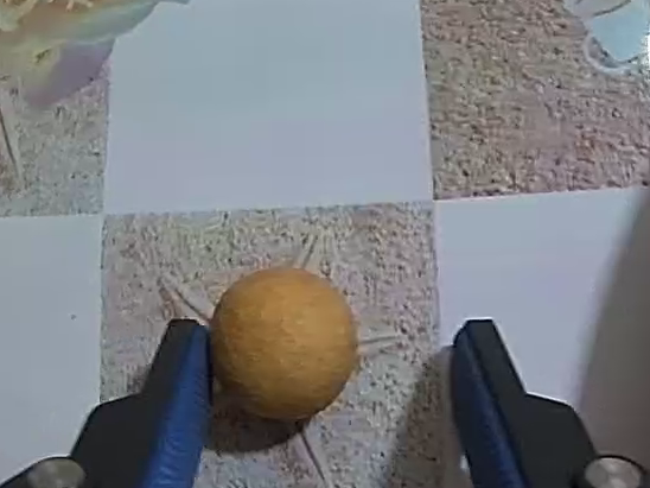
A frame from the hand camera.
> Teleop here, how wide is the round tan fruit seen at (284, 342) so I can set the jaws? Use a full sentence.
The round tan fruit seen at (284, 342) is approximately 2.3 centimeters in width.
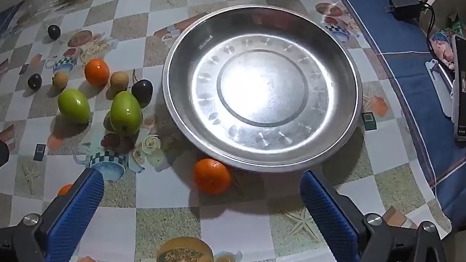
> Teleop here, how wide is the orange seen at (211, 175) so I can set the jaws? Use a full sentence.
The orange seen at (211, 175) is approximately 3.4 centimeters in width.
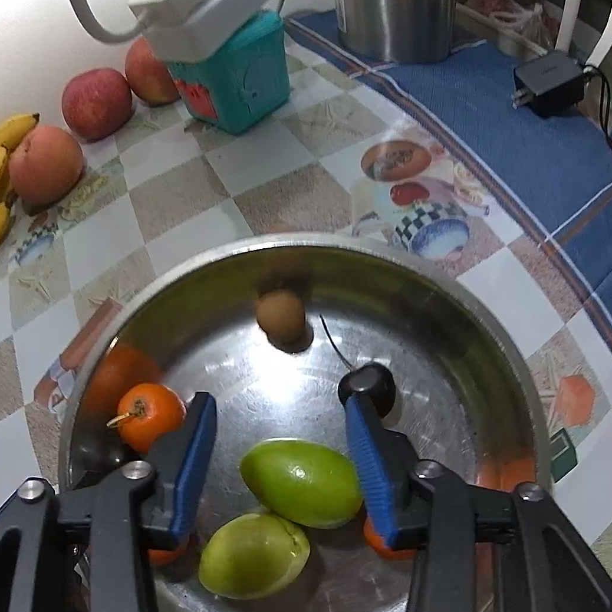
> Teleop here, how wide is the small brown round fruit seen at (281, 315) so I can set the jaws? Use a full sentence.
The small brown round fruit seen at (281, 315) is approximately 2.4 centimeters in width.
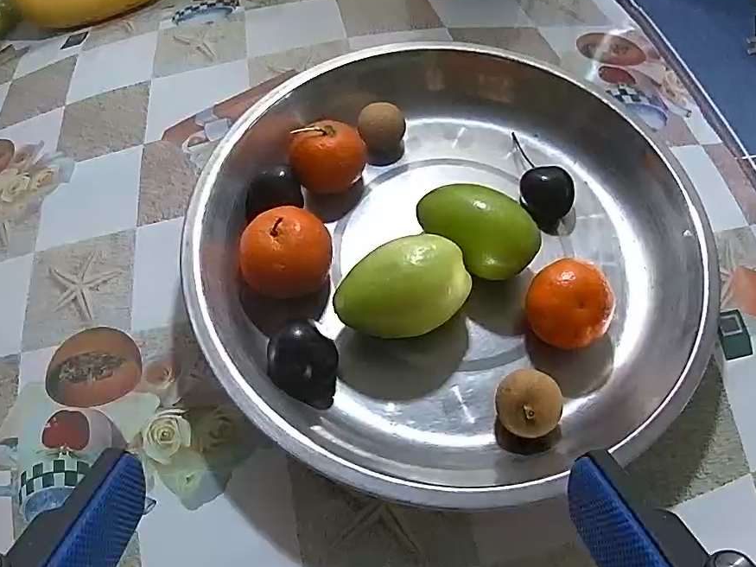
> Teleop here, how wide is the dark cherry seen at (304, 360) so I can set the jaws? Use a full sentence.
The dark cherry seen at (304, 360) is approximately 2.7 centimeters in width.
